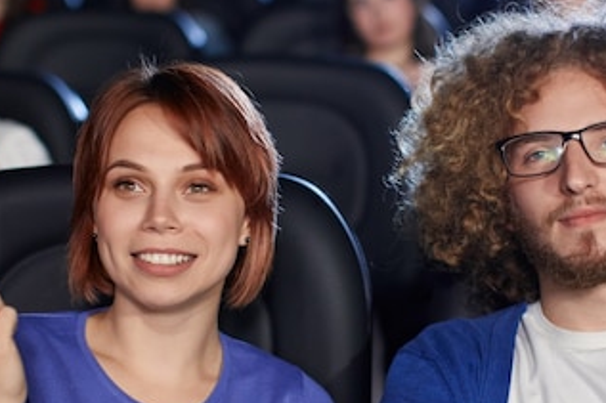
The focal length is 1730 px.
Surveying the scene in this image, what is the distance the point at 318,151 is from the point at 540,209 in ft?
3.24

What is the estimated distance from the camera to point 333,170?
111 inches

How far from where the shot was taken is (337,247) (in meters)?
1.96

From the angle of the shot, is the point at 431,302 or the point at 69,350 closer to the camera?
the point at 69,350

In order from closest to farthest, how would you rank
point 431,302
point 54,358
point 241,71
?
point 54,358 → point 431,302 → point 241,71

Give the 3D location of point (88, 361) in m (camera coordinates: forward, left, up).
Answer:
(1.78, 0.22, -0.17)

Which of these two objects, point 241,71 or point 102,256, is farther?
point 241,71

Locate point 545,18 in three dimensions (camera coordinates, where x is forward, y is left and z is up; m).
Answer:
(2.09, -0.29, 0.22)

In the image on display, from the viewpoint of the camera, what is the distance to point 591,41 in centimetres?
198

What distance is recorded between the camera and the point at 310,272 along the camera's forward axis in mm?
1948

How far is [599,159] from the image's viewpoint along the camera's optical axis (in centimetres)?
187

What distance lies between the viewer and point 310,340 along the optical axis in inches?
76.1

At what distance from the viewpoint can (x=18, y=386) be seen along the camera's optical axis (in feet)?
5.21

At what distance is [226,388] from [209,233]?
0.17m

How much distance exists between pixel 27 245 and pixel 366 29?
8.39 feet

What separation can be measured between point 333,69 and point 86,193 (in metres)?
1.09

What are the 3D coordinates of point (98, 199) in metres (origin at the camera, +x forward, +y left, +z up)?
(1.81, 0.21, 0.00)

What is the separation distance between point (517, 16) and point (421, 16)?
237cm

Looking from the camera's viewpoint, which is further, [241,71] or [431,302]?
[241,71]

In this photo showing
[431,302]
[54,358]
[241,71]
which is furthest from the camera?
[241,71]

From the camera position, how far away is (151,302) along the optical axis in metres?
1.74

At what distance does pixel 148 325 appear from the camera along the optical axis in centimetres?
180

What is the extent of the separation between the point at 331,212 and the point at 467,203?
6.4 inches
